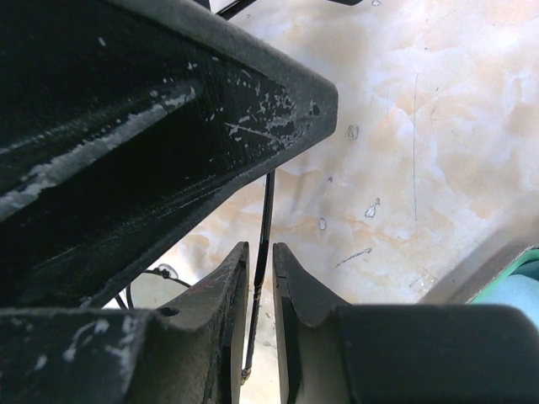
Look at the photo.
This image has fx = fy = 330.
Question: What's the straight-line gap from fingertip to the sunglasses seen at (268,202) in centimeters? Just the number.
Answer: 3

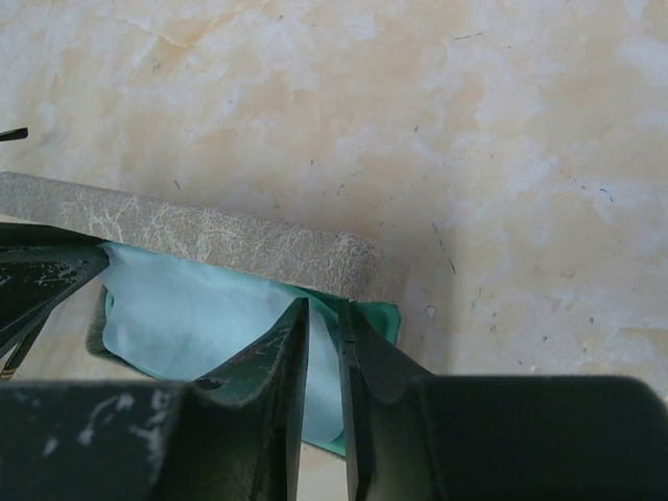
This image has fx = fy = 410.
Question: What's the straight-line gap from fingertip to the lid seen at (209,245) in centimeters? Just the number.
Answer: 5

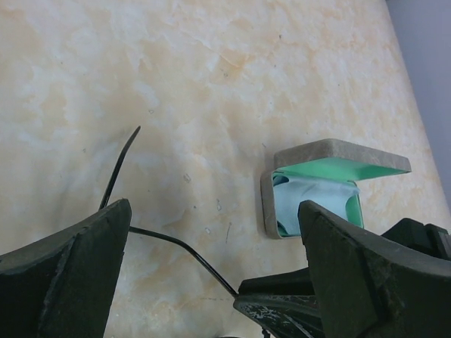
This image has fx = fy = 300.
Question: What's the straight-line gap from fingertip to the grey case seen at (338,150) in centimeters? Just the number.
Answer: 14

